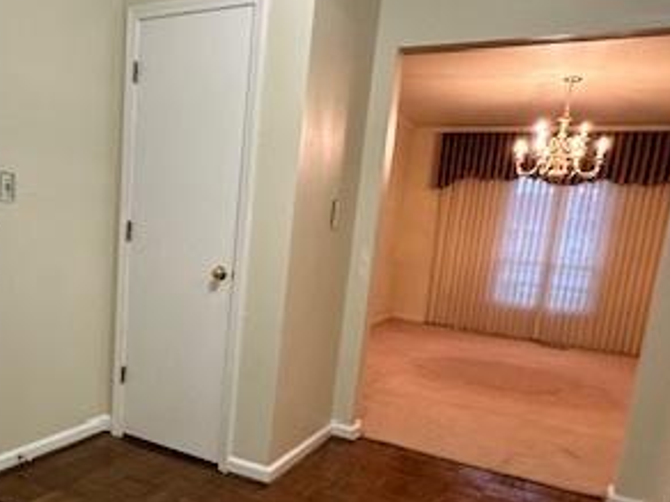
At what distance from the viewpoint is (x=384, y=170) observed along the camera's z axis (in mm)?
3253

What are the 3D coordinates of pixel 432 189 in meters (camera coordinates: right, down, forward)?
(1.09, -0.69, 7.67)

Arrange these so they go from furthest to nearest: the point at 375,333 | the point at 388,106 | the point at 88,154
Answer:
the point at 375,333
the point at 388,106
the point at 88,154

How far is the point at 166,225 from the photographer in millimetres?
2665

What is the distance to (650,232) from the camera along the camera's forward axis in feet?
22.7

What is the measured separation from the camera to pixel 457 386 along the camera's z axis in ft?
15.6

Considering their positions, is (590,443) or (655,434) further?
(590,443)

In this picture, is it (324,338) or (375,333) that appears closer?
(324,338)

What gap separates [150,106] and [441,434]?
2490mm

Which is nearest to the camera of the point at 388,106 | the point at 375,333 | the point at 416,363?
the point at 388,106

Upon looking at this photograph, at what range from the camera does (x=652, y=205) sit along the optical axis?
22.7 feet

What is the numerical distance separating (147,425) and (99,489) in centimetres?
54

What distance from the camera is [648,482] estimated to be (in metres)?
2.71

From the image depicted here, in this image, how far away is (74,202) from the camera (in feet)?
8.27

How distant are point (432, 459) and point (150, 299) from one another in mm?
1732

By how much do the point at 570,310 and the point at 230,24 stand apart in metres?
5.80

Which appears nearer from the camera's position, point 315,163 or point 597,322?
point 315,163

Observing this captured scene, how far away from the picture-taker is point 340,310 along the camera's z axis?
3.21m

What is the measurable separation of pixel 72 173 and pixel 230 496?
63.8 inches

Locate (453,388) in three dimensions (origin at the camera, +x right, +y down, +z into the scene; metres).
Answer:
(0.87, 1.11, 4.65)

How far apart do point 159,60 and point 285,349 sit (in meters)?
1.45

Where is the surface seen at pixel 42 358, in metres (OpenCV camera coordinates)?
(-1.35, 0.49, 2.37)

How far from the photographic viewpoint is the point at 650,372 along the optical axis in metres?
2.80
